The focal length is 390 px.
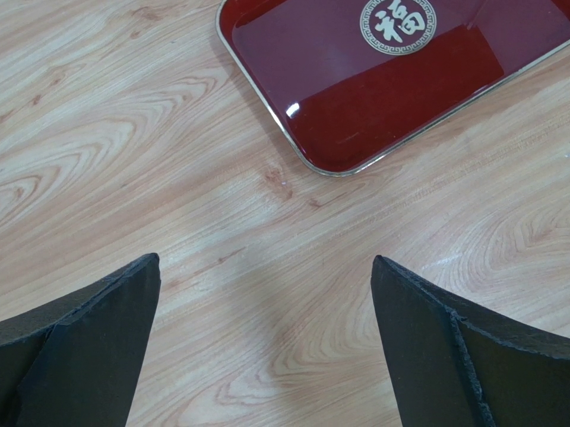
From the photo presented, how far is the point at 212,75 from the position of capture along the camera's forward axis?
297mm

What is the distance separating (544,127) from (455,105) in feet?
0.20

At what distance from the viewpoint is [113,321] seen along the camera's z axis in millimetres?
102

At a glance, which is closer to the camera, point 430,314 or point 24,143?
point 430,314

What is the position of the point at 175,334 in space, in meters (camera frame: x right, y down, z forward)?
(-0.076, 0.084, 0.261)

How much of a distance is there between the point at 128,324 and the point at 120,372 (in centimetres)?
1.3

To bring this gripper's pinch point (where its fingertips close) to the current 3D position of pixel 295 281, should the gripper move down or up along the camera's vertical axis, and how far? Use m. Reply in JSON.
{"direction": "down", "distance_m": 0.026}

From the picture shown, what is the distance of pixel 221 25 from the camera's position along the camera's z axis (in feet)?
0.94

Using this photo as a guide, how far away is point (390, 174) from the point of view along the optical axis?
0.897ft

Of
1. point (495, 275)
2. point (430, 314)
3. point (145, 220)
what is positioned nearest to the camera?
point (430, 314)

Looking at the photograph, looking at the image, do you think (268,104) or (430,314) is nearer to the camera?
(430,314)

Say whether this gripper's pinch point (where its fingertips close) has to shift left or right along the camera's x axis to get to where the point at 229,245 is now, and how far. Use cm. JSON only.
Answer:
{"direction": "left", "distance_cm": 3.1}

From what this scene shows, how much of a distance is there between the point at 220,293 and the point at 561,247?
22.7cm

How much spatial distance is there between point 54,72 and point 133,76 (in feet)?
0.23

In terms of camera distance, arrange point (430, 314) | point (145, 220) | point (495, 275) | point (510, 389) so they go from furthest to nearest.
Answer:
point (145, 220) > point (495, 275) > point (430, 314) > point (510, 389)

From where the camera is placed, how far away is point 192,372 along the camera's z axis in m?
0.26

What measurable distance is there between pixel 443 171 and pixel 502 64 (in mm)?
89

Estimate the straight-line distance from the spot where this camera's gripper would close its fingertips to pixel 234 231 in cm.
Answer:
12.7

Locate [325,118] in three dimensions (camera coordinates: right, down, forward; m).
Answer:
(0.029, -0.068, 0.281)

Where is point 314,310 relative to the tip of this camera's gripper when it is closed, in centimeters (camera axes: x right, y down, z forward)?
(2.7, 4.5, 11.0)

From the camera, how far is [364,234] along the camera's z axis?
0.874 feet

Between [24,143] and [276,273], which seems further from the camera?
[24,143]

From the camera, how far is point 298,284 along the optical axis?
26.3 centimetres

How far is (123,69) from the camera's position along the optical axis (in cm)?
30.4

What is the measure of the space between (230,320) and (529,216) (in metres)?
0.21

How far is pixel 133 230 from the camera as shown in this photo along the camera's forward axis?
0.28 m

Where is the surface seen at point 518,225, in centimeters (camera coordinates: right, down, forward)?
(15.5, 0.8, 26.1)
